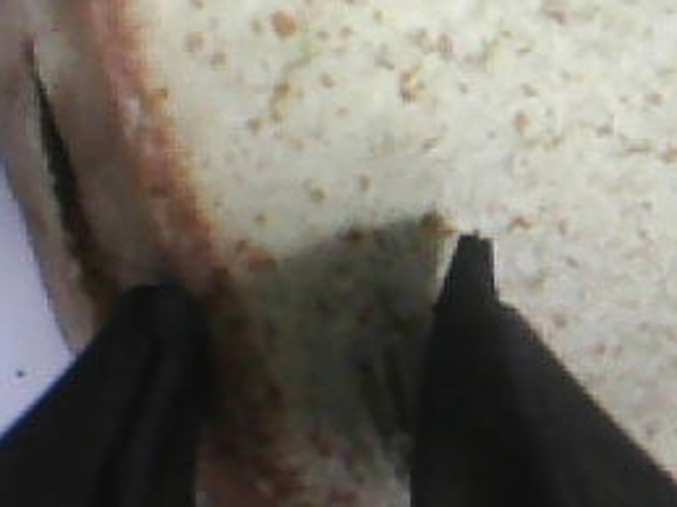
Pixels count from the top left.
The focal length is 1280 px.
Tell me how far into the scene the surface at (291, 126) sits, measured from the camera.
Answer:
around 112 mm
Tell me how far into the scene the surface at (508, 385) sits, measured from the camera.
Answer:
around 99 mm
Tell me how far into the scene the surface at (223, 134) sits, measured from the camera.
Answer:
around 110 mm
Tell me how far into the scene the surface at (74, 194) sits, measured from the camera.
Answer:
around 123 mm
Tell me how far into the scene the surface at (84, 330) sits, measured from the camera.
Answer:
around 133 mm
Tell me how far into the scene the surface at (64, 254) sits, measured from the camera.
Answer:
around 130 mm
